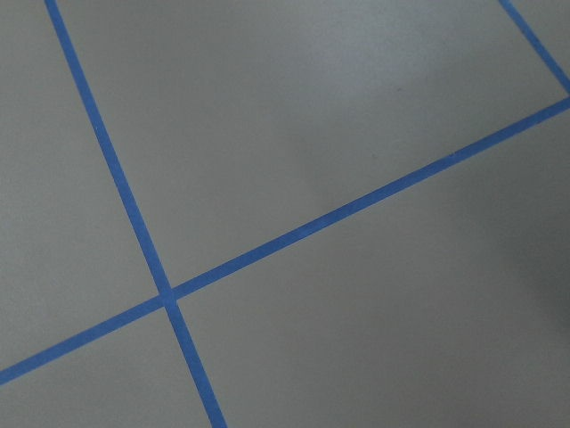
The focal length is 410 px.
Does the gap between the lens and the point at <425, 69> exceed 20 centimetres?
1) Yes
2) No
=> 1
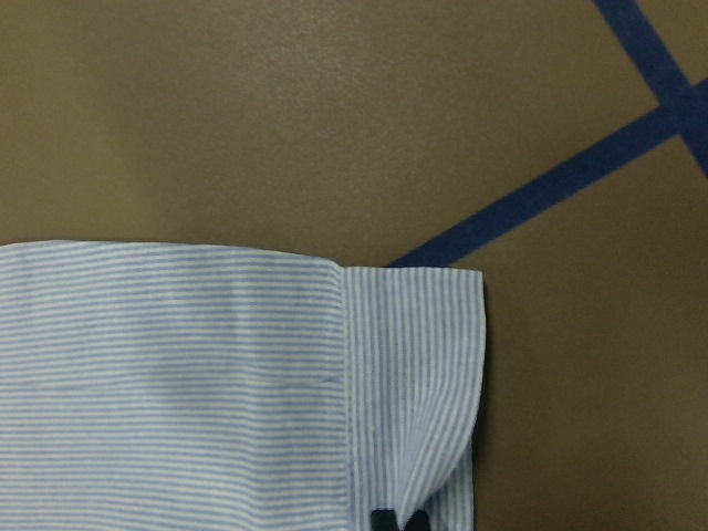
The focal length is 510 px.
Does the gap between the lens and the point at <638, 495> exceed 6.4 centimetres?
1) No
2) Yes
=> 2
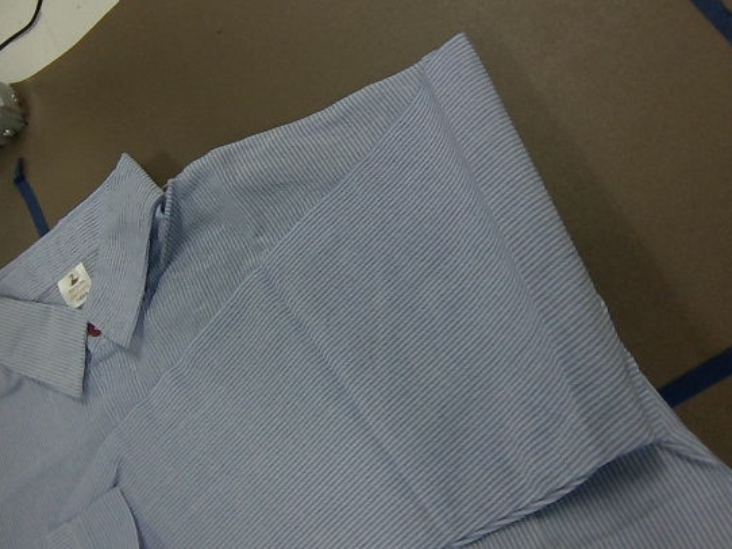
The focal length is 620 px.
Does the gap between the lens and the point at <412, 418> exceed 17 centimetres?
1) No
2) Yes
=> 2
